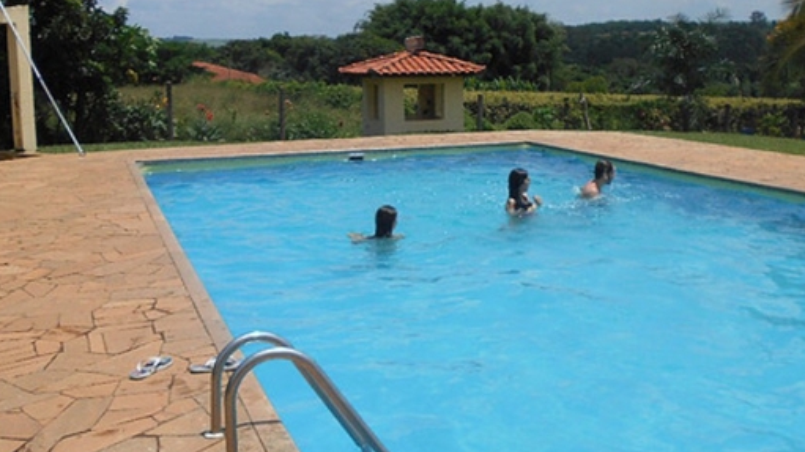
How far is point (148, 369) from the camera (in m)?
5.045
